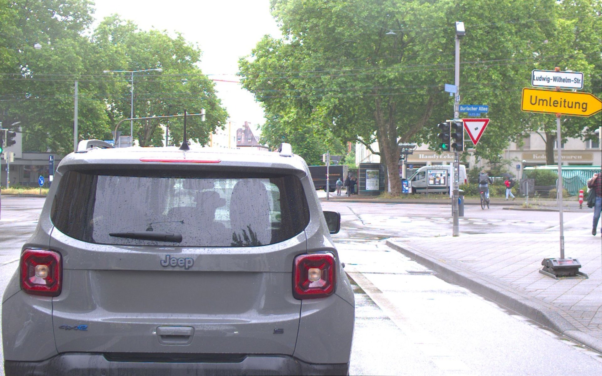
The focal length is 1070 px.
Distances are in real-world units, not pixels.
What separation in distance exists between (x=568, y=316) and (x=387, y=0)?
6093cm

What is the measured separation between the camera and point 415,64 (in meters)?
71.0

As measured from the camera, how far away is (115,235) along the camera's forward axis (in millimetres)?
4907

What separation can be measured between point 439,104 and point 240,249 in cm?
7225

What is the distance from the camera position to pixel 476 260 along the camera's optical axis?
756 inches

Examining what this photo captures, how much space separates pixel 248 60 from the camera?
7575cm

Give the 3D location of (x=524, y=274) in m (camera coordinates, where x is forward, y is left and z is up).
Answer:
(16.15, -3.38, -1.35)

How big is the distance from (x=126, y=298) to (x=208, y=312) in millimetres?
383

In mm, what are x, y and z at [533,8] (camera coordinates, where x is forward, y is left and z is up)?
(70508, -15382, 11467)

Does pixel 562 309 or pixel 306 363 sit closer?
pixel 306 363

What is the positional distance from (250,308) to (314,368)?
1.37ft

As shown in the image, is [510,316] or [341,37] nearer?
[510,316]

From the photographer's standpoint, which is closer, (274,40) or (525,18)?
(525,18)

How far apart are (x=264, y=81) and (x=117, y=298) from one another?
6917cm

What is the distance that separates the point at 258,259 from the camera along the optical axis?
495 cm

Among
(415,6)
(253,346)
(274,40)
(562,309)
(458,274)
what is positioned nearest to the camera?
(253,346)

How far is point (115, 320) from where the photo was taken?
4902 mm

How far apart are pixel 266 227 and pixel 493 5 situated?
66172mm

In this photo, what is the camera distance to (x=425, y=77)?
70221mm

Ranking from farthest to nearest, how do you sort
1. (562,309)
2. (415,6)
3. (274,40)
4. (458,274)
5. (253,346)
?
1. (274,40)
2. (415,6)
3. (458,274)
4. (562,309)
5. (253,346)

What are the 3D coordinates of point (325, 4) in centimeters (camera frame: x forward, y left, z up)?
(7010, -172, 1167)

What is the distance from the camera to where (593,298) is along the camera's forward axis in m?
12.7

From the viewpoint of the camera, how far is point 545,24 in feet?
232
